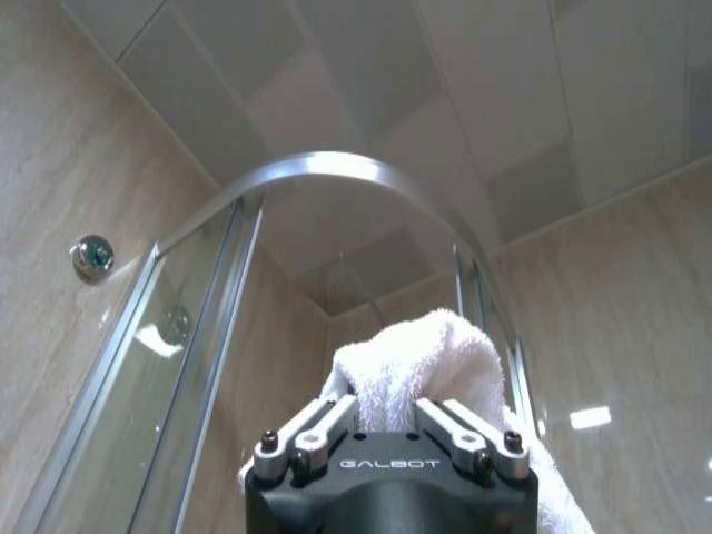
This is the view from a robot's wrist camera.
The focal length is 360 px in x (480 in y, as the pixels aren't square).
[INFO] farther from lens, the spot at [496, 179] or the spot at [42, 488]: spot at [496, 179]
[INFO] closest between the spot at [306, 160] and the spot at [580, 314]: spot at [306, 160]
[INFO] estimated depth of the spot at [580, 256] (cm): 114
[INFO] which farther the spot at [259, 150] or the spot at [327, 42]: spot at [259, 150]
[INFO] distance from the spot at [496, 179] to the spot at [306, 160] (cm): 68
